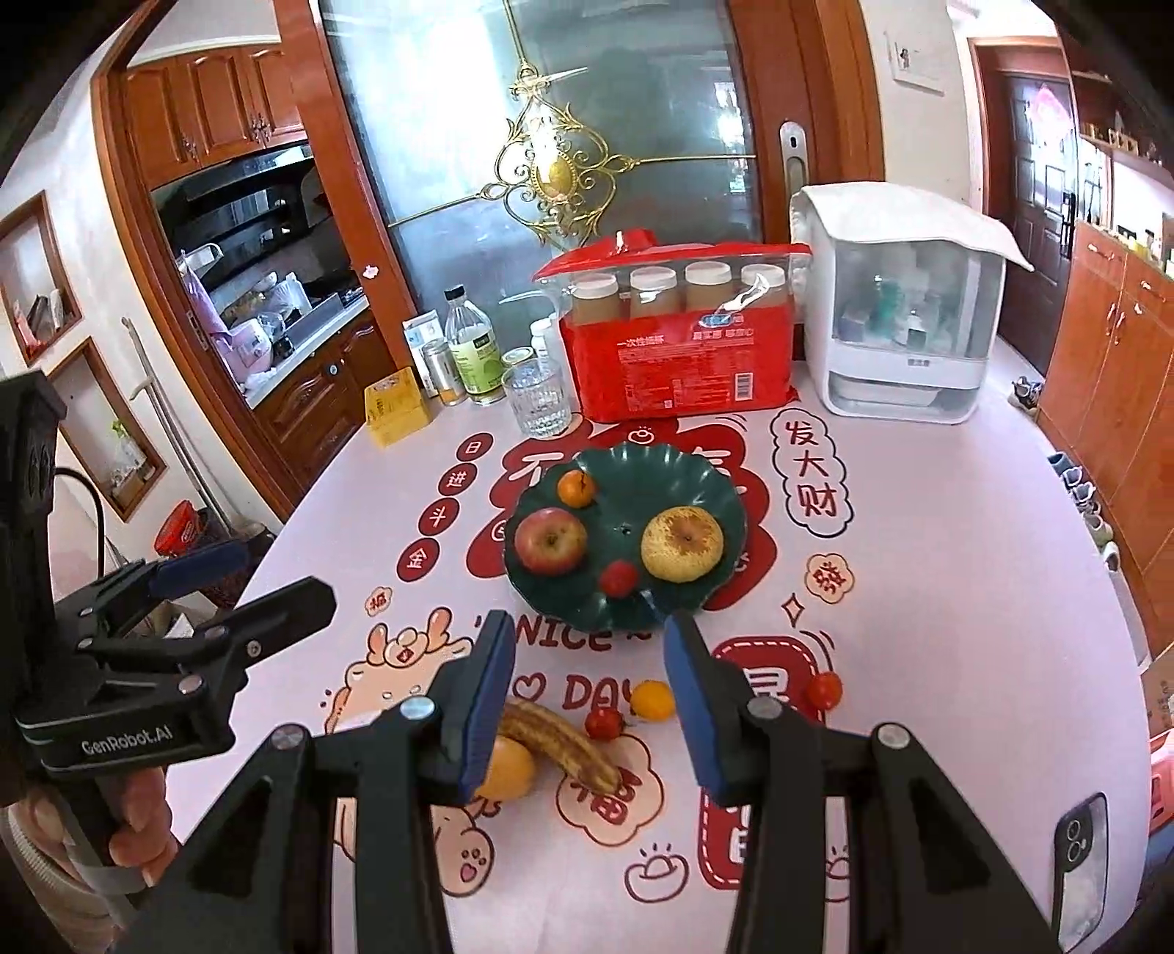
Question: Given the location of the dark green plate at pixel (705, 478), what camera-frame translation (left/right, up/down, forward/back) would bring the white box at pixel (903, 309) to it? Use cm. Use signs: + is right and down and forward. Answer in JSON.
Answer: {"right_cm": -25, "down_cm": 20, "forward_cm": 7}

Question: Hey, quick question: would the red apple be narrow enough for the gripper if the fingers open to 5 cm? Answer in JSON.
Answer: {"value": false}

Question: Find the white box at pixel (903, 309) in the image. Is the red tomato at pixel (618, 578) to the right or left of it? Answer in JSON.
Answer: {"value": "left"}

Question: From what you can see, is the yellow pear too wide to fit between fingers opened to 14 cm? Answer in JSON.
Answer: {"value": false}

